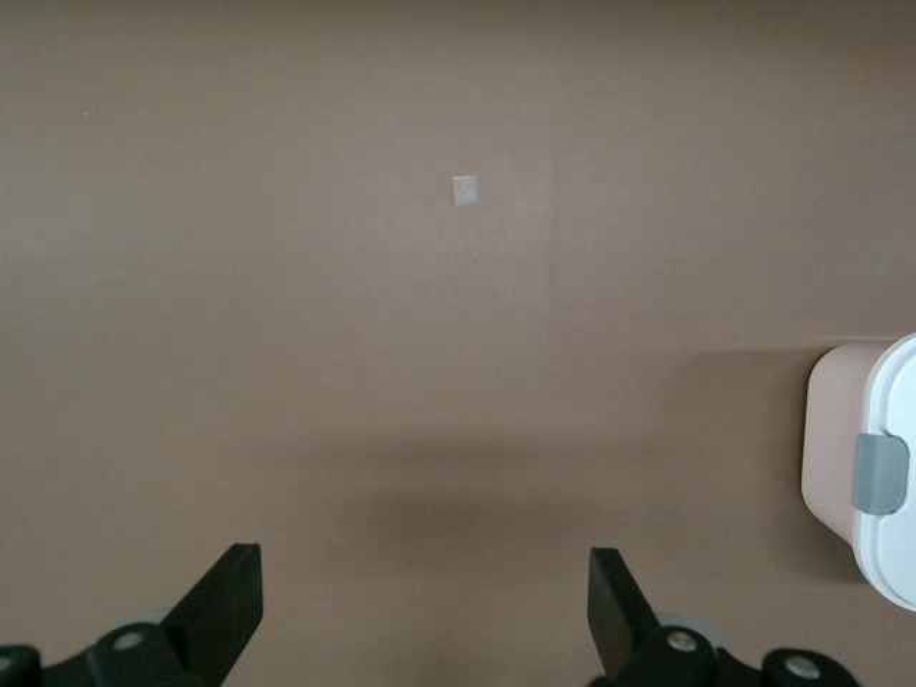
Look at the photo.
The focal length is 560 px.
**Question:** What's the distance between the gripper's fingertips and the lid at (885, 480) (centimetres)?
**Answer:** Approximately 44.3 cm

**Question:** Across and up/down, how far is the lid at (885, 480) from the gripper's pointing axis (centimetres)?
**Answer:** Right by 34.6 cm and down by 6.5 cm

